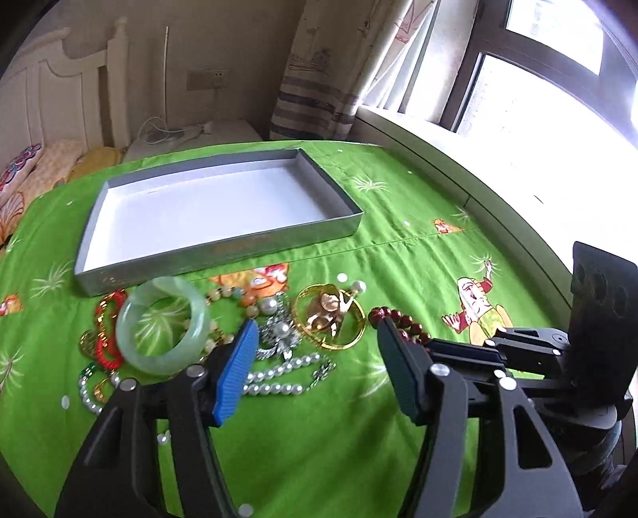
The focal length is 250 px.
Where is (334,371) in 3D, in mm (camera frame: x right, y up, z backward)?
(12, -78, -163)

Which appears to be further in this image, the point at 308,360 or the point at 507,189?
the point at 507,189

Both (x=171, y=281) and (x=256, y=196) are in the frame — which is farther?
(x=256, y=196)

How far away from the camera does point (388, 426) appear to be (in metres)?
0.14

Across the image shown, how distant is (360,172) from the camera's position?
0.39 m

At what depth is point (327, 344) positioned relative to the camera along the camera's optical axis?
0.17 m

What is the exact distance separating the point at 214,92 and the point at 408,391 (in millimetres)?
1113

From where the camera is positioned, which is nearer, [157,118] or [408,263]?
[408,263]

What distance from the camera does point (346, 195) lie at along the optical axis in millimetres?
263

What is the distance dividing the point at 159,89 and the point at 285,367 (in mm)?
1036

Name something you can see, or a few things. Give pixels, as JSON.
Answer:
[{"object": "jade bangle", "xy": [164, 325]}]

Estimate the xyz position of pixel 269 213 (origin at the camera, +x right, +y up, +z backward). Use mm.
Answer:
(-54, 54, -264)

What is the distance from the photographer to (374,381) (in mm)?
161

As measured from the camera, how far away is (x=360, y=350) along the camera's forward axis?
0.582 ft

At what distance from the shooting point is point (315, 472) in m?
0.11

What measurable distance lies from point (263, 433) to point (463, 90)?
3.404ft

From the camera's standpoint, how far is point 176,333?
0.15 m

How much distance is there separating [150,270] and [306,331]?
135 millimetres
